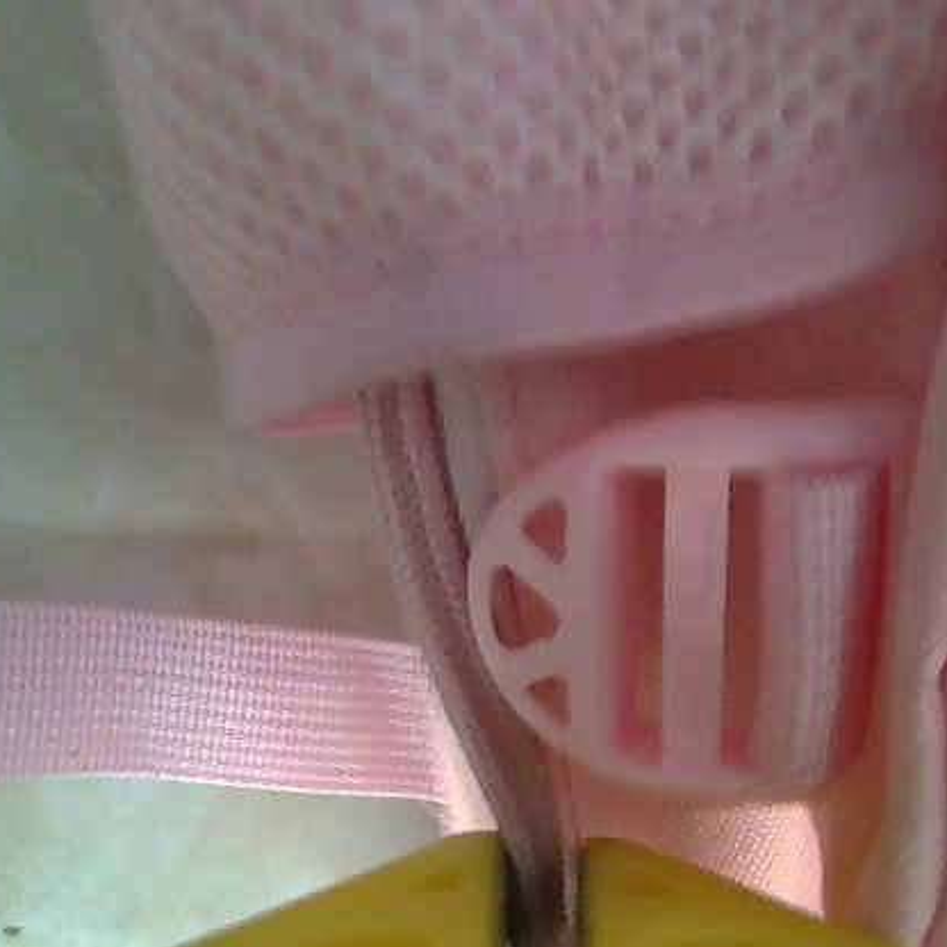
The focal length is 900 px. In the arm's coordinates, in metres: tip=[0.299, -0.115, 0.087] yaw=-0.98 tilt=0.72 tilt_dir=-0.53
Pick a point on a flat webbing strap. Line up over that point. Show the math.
Flat webbing strap: pixel (121, 695)
Spot straight below the gripper: (545, 880)
Error right in the image ≈ -0.025 m
Error up in the image ≈ 0.006 m
Image right, in the arm's axes = (cos(yaw), sin(yaw)) = (cos(-0.98), sin(-0.98)) = (0.557, -0.830)
Image up, in the arm's axes = (-sin(yaw), cos(yaw)) = (0.830, 0.557)
Move = error right × image right + error up × image up = -0.025 × (0.557, -0.830) + 0.006 × (0.830, 0.557) = (-0.009, 0.024) m
Target = tip + move = (0.299, -0.115) + (-0.009, 0.024) = (0.290, -0.091) m
Distance to move = √((-0.009)² + 0.024²) = 0.026 m
Lined up before moving (within 0.02 m)? 0.026 ≥ 0.02, so no
